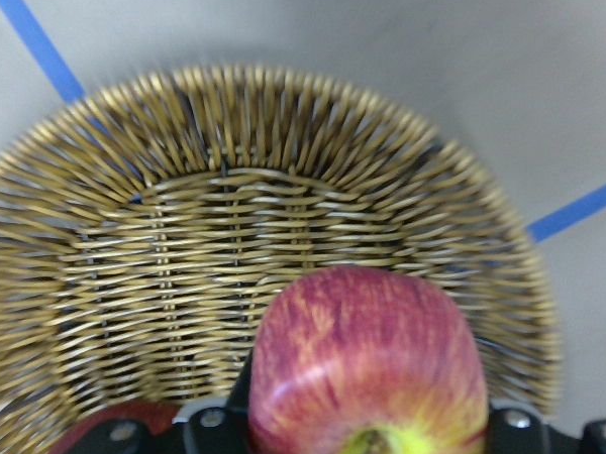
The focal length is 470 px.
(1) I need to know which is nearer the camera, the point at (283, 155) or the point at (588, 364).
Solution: the point at (283, 155)
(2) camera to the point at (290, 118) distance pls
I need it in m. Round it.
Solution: approx. 0.18 m
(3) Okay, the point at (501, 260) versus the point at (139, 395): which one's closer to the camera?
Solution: the point at (501, 260)
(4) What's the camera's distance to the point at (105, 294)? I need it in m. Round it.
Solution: approx. 0.22 m
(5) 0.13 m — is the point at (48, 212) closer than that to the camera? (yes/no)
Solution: no
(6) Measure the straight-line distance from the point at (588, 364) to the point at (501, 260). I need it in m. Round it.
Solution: approx. 0.10 m
